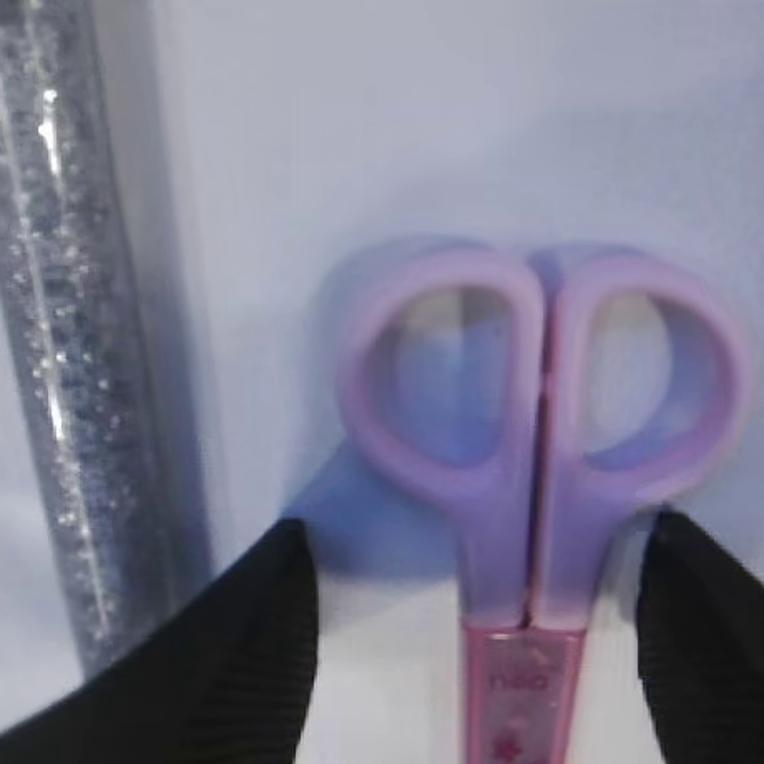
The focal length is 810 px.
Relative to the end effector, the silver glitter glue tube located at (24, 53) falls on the left.
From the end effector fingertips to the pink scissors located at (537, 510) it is 0.5in.
